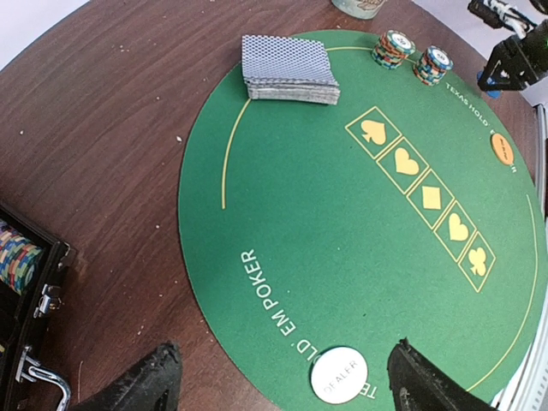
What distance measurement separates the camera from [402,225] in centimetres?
25.2

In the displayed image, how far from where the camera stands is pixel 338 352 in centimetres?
20.6

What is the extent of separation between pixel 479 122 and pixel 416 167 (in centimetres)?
17.5

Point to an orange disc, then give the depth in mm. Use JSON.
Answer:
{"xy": [504, 148], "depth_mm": 325}

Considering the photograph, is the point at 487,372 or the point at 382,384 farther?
the point at 487,372

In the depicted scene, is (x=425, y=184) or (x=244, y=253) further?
(x=425, y=184)

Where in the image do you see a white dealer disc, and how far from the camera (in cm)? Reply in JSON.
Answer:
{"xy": [340, 373], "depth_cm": 20.0}

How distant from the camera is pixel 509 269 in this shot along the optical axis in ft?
0.883

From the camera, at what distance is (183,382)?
0.590ft

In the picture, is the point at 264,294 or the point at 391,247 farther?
the point at 391,247

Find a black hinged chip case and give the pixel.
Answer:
(26, 283)

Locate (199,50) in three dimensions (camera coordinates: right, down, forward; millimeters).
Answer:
(-90, -177, 269)

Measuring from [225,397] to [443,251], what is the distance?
0.237 m

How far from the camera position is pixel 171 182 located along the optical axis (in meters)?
0.222

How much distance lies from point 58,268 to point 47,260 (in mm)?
15

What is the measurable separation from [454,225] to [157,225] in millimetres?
283

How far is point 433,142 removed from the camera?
29.3cm

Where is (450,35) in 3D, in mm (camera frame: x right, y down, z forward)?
(313, -332, 402)

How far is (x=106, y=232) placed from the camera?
199mm

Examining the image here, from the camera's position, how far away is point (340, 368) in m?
0.201
